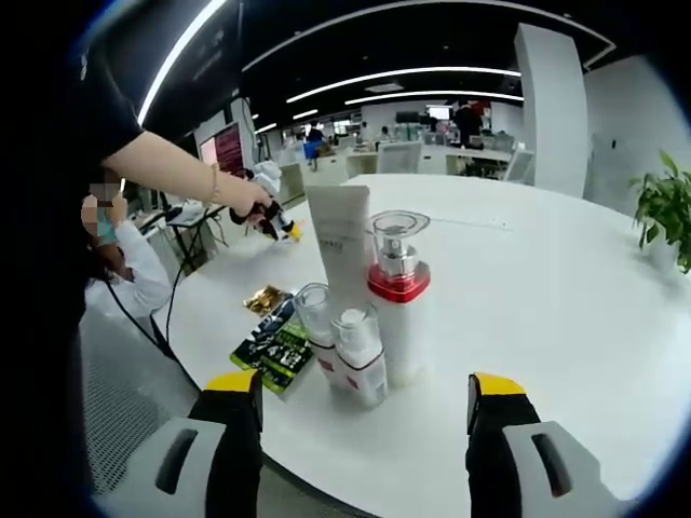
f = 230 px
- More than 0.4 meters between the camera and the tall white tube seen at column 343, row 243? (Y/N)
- N
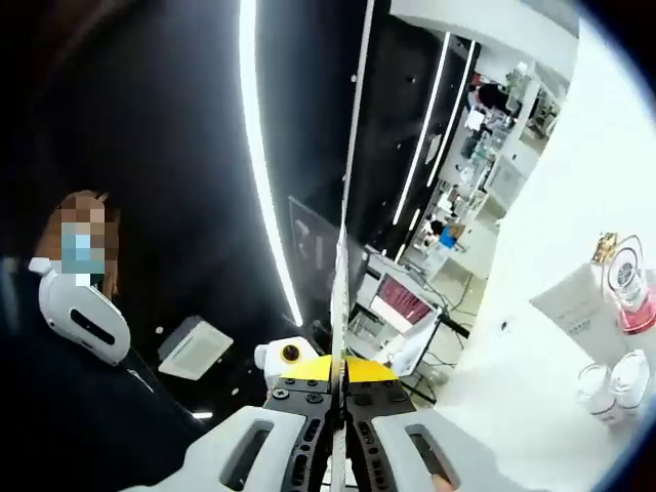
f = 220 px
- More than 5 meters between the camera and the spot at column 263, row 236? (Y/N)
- N
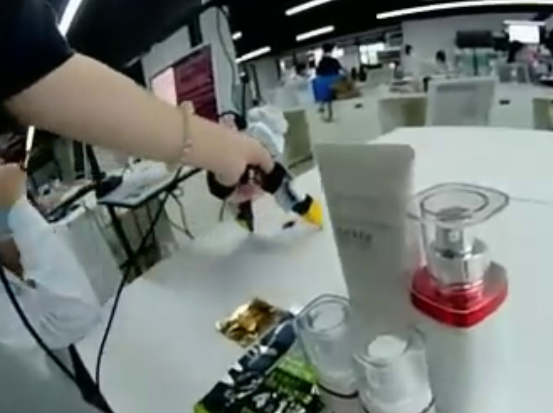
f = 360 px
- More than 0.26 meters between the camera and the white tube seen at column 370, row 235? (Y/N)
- N
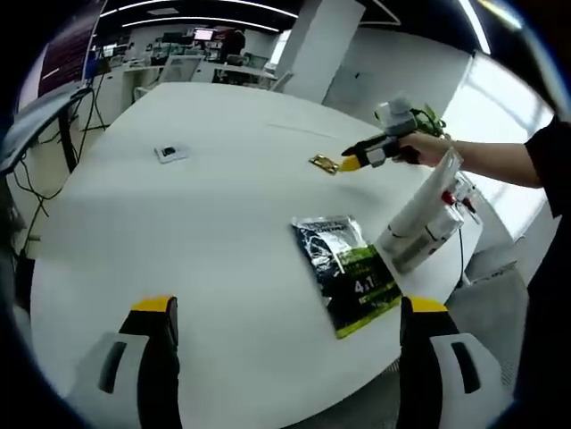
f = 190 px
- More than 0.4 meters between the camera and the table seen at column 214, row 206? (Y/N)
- N
